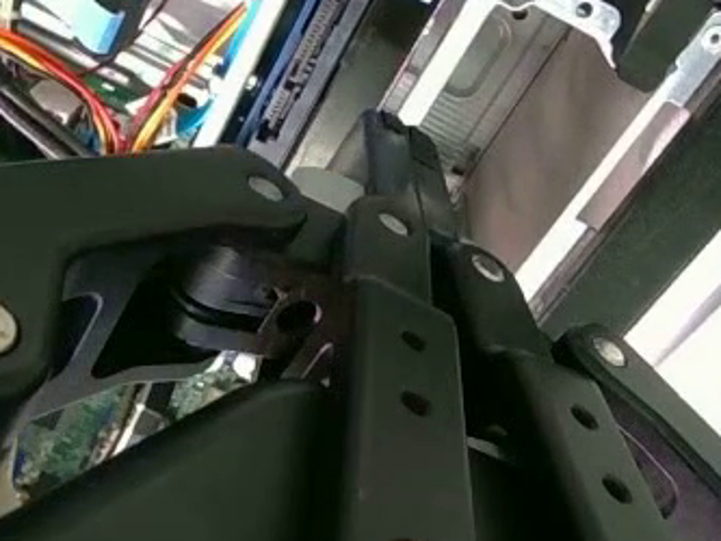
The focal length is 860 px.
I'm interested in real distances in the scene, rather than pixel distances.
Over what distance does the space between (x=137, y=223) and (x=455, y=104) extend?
26.7 cm

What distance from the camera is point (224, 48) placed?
272 mm

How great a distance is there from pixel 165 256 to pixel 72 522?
0.041 meters

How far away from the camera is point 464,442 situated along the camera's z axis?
0.276 ft

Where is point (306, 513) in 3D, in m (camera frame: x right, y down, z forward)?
(-0.005, 0.021, 0.076)

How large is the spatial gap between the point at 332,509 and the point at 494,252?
22.7 centimetres

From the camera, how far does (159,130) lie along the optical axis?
0.292m

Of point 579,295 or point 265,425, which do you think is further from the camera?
point 579,295

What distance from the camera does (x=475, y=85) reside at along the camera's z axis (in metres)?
0.341

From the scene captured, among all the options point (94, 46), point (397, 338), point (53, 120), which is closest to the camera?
point (397, 338)

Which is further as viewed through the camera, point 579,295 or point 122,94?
point 122,94

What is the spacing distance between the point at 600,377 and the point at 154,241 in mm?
60

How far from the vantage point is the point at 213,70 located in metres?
0.274

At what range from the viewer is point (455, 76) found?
341mm

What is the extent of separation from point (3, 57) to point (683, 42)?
215 millimetres

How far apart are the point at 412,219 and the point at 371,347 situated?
4.2cm

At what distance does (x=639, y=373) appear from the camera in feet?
0.393

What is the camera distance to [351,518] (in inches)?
2.69

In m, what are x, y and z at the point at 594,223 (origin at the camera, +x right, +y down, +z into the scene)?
(0.050, -0.010, 0.185)

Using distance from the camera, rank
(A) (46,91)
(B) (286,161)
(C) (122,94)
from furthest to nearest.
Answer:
(C) (122,94) → (A) (46,91) → (B) (286,161)

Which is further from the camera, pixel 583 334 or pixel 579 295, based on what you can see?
pixel 579 295

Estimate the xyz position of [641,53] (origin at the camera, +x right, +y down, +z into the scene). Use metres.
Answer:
(0.054, -0.042, 0.165)

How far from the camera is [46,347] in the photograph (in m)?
0.074
